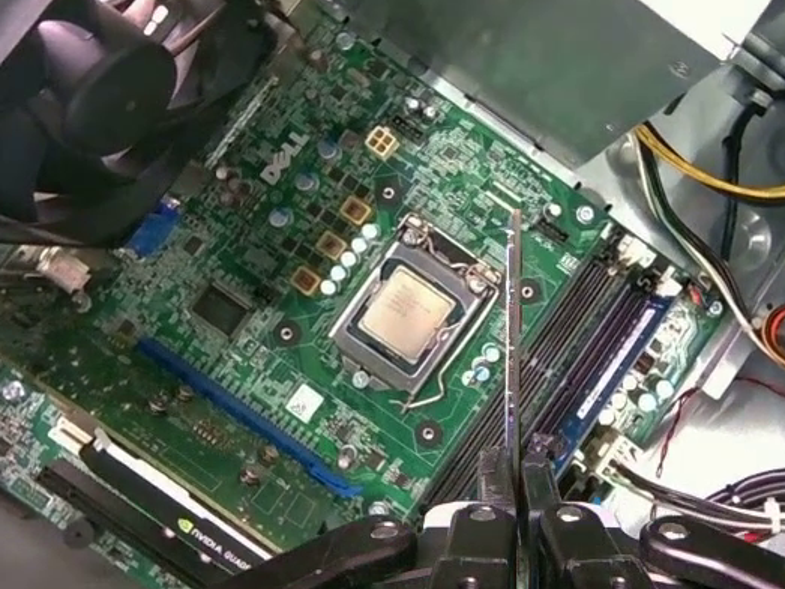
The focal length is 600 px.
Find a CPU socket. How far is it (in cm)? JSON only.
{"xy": [422, 304], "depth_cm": 25.6}
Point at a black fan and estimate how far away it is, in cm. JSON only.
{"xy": [117, 89], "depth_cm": 15.5}
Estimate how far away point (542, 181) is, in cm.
26.9
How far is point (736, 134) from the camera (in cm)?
28.5
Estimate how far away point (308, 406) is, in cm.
25.7
